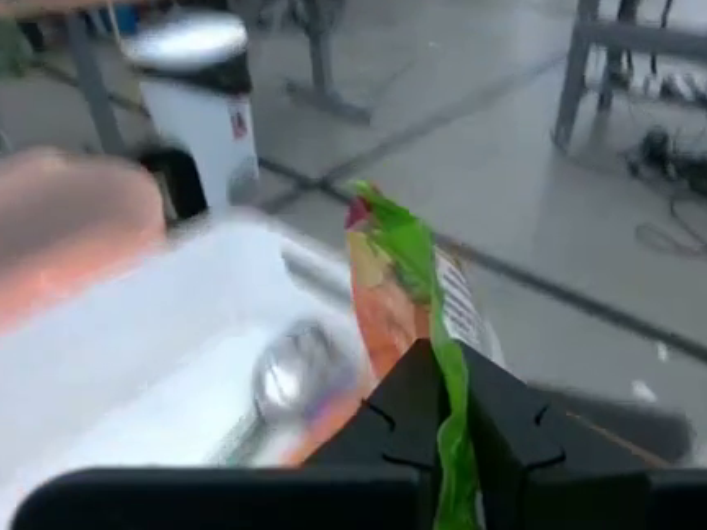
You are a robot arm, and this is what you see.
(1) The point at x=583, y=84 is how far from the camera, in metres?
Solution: around 2.35 m
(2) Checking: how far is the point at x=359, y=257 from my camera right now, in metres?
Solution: around 0.12 m
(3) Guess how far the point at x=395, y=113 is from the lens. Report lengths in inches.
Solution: around 111 in
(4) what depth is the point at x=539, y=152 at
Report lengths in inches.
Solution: around 94 in
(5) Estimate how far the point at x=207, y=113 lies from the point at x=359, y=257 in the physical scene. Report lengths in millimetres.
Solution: around 1983 mm
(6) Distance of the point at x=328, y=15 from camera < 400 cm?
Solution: yes
